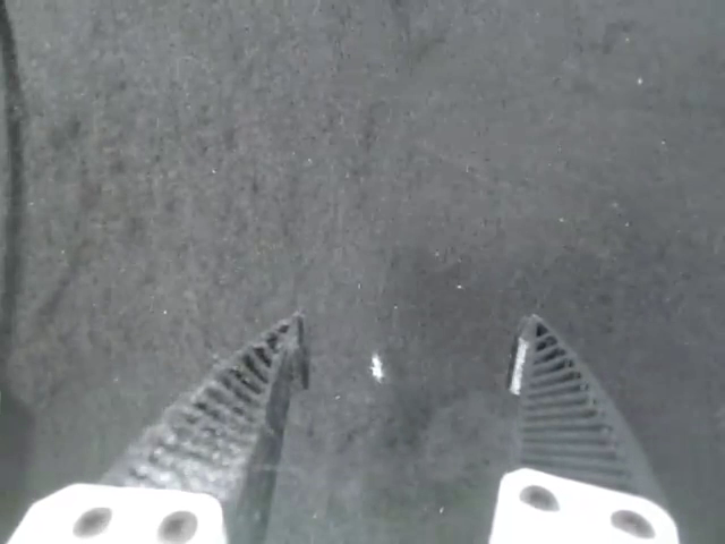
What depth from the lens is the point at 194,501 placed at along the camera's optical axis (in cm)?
7.6

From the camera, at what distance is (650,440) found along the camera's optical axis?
14.6cm

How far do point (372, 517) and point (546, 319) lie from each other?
7.8 centimetres

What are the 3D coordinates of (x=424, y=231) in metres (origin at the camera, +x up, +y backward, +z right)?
(0.010, -0.160, 0.021)

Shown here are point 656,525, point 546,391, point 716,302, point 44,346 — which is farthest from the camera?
point 44,346

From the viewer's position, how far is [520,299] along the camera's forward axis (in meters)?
0.154

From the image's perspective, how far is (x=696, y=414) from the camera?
0.145 m

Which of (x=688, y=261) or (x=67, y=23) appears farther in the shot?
(x=67, y=23)

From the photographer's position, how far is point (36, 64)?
18.1cm

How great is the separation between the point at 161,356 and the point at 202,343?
0.014m

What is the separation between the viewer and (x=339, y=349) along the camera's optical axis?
0.523 ft

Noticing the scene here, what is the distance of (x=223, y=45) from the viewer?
6.83 inches

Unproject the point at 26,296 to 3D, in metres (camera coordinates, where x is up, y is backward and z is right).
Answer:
(-0.010, -0.173, -0.111)

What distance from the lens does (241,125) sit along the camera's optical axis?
0.170m

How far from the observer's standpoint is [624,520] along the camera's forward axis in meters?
0.074

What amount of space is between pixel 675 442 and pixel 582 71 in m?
0.112

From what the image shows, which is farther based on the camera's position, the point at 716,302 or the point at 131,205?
the point at 131,205

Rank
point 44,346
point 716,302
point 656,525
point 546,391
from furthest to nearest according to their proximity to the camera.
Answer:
point 44,346
point 716,302
point 546,391
point 656,525

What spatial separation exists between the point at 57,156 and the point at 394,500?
0.517 ft

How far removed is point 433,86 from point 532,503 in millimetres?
127

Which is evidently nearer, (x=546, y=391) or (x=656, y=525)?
(x=656, y=525)

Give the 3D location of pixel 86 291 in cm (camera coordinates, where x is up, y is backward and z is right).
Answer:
(-0.9, -17.1, -8.9)

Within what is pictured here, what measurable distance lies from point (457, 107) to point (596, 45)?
0.151 feet
